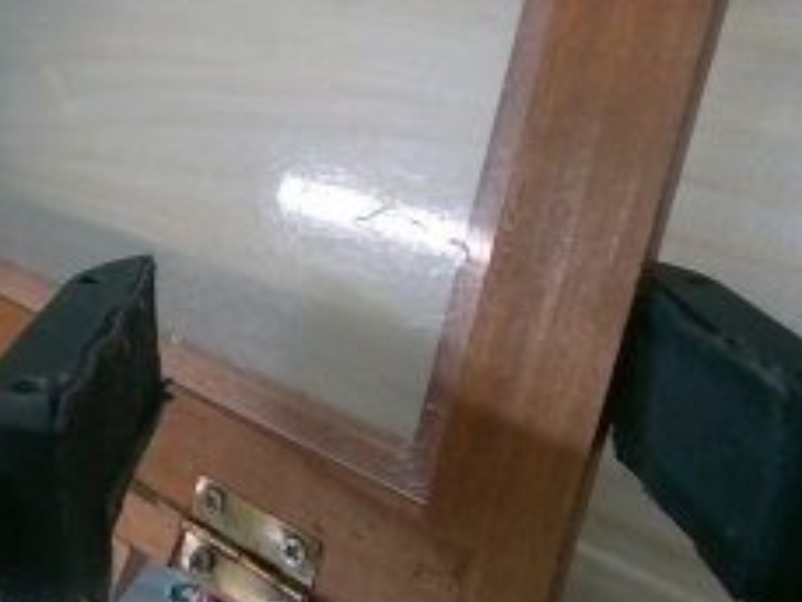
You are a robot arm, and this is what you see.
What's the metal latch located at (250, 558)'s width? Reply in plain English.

Roughly 1.4 centimetres.

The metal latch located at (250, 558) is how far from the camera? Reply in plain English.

Looks like 11.6 centimetres.

